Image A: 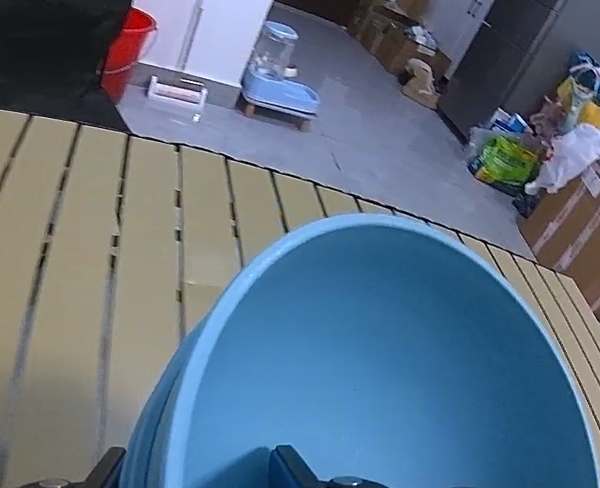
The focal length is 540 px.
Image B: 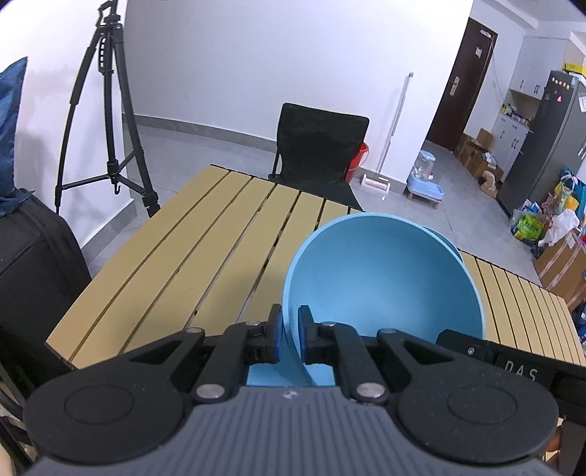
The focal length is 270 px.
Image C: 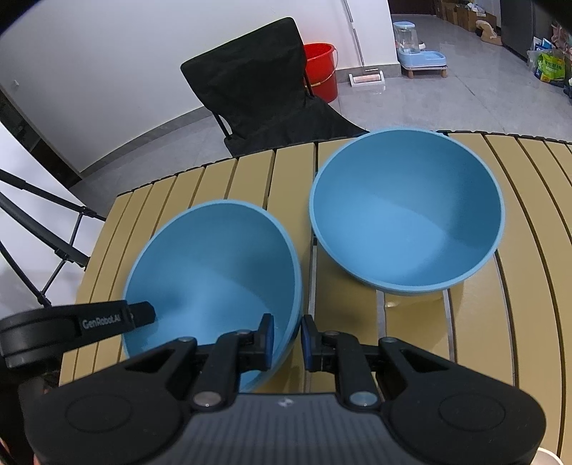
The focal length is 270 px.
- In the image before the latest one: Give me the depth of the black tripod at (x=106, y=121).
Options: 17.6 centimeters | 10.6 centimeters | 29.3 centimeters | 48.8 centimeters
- 48.8 centimeters
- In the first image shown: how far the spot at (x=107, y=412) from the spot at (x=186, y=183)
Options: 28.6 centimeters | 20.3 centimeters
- 28.6 centimeters
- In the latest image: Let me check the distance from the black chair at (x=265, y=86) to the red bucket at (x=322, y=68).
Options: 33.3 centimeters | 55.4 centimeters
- 55.4 centimeters
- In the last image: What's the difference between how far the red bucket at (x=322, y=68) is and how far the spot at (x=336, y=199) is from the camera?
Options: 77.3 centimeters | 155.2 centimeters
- 77.3 centimeters
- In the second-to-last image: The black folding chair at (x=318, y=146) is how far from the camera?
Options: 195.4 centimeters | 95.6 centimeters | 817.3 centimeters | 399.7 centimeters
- 95.6 centimeters
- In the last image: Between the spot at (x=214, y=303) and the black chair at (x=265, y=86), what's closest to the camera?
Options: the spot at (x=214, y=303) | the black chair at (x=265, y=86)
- the spot at (x=214, y=303)
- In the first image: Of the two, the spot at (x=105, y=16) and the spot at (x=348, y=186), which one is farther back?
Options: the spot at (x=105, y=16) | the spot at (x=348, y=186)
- the spot at (x=348, y=186)
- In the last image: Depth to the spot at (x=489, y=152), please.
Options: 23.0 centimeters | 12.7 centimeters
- 23.0 centimeters
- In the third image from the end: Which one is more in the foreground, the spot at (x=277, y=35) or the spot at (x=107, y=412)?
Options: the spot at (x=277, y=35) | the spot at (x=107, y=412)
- the spot at (x=107, y=412)
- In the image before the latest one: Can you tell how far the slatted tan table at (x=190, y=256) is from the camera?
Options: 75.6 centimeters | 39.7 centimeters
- 39.7 centimeters
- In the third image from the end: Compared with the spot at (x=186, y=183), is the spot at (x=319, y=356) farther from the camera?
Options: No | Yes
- No
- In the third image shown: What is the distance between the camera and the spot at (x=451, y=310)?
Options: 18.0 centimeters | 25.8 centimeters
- 18.0 centimeters
